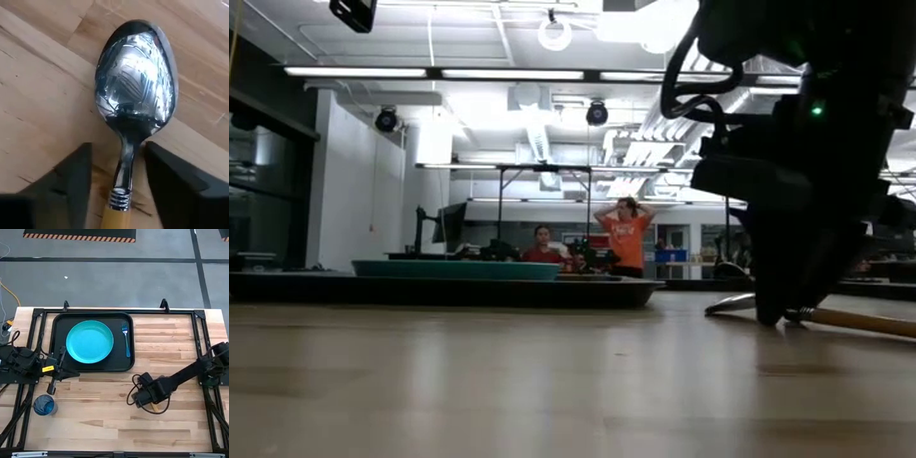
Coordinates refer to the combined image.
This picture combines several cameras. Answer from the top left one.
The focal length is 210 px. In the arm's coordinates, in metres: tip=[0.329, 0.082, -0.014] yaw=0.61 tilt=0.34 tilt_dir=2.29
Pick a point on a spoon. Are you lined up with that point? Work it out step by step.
Spoon: at (134, 83)
Where the gripper would land: (120, 150)
Gap right in the image ≈ 0.005 m
Gap up in the image ≈ 0.033 m
Image right, in the arm's axes = (cos(yaw), sin(yaw)) = (cos(0.61), sin(0.61)) = (0.820, 0.573)
Image up, in the arm's axes = (-sin(yaw), cos(yaw)) = (-0.573, 0.820)
Move = gap right * image right + gap up * image up = 0.005 * (0.820, 0.573) + 0.033 * (-0.573, 0.820) = (-0.015, 0.030) m
Target = tip + move = (0.329, 0.082) + (-0.015, 0.030) = (0.314, 0.112) m
Length of the move = sqrt((-0.015)^2 + 0.030^2) = 0.034 m
Lined up (within 0.02 m)? 0.034 >= 0.02, so no
